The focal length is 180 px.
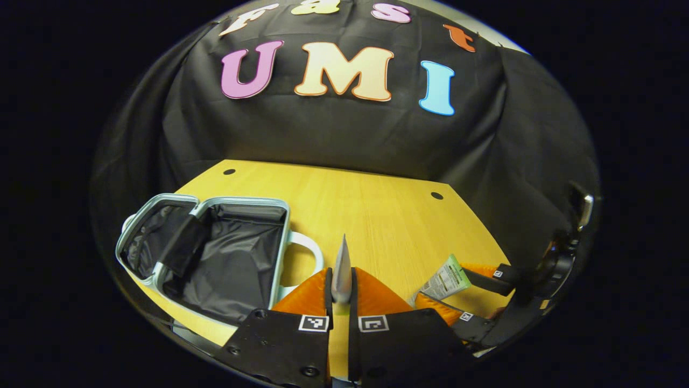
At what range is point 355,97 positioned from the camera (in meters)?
0.51

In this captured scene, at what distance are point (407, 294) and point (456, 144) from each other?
0.68 metres

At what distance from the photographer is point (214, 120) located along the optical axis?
52.4 centimetres

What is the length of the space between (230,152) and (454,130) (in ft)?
3.23

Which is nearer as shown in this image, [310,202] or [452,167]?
[310,202]

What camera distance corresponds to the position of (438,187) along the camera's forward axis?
0.68 m

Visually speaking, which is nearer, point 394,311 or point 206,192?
point 394,311

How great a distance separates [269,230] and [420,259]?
0.34 m

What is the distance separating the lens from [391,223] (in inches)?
17.21

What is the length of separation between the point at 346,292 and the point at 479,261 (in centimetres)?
44.6

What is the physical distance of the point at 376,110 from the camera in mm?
543

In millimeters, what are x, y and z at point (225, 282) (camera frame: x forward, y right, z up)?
(217, -212, -172)

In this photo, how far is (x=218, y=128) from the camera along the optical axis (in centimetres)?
55.4

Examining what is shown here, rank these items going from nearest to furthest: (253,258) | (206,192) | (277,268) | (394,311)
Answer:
(394,311) < (277,268) < (253,258) < (206,192)

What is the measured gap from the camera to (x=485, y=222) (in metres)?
0.61

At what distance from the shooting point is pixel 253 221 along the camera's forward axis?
35.3 cm

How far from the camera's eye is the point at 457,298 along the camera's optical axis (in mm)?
247

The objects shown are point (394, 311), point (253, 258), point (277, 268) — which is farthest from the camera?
point (253, 258)

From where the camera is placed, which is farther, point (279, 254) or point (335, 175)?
point (335, 175)

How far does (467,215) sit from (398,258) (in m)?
0.39

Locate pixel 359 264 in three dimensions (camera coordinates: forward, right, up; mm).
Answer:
(315, 30, -149)

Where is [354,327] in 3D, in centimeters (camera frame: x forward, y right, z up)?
(5.7, 0.4, -6.7)

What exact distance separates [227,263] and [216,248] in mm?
55
